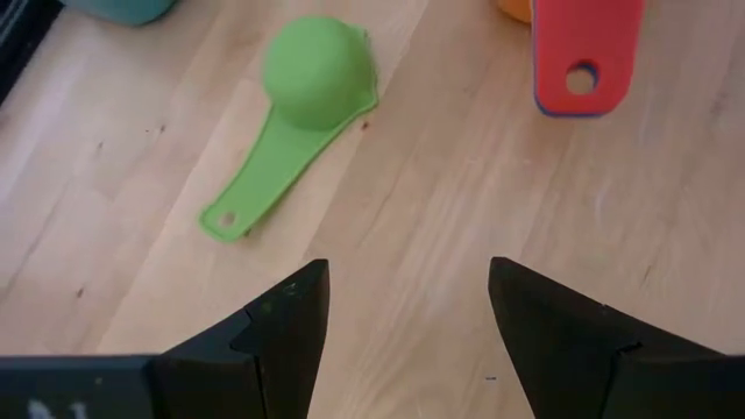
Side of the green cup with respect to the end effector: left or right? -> Left
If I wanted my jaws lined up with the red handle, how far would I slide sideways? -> Right: 5.8 centimetres
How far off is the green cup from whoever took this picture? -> Around 18.8 centimetres
